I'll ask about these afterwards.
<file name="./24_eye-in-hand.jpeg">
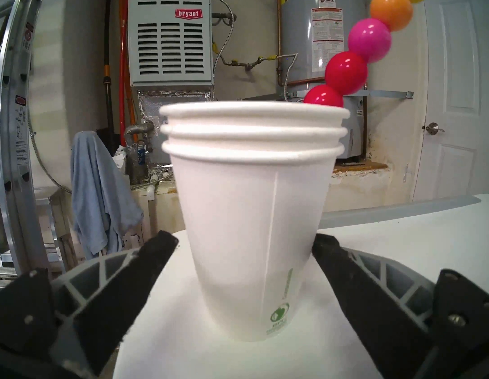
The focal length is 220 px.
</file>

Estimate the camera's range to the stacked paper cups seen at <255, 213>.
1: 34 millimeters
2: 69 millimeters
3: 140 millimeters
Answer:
2
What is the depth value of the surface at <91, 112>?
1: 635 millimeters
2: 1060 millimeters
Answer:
2
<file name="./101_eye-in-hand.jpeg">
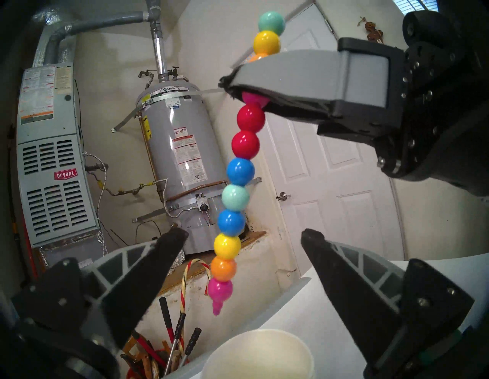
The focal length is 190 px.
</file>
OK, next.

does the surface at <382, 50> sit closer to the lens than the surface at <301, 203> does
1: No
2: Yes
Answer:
2
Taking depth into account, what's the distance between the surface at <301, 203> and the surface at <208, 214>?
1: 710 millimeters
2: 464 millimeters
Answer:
1
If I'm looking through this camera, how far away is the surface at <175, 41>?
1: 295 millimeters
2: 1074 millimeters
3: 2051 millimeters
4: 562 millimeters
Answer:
3
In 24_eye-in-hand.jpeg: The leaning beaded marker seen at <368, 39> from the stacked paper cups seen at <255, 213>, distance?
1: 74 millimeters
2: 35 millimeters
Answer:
1
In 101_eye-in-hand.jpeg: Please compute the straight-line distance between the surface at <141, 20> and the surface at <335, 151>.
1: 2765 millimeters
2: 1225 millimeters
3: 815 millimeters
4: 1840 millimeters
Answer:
4
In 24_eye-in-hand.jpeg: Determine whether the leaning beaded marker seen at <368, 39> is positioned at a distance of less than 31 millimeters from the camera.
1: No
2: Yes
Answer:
1
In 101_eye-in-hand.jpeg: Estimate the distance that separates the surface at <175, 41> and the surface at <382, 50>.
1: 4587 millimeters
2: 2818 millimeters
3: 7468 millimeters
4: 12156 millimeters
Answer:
2
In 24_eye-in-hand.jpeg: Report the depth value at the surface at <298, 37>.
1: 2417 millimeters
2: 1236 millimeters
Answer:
2
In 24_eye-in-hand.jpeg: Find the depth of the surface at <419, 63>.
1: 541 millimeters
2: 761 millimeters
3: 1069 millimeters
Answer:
3
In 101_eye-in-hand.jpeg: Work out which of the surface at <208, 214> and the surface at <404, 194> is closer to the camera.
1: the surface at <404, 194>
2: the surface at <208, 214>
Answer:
1
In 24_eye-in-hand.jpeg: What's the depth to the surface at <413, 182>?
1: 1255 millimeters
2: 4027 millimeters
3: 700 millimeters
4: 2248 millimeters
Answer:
1
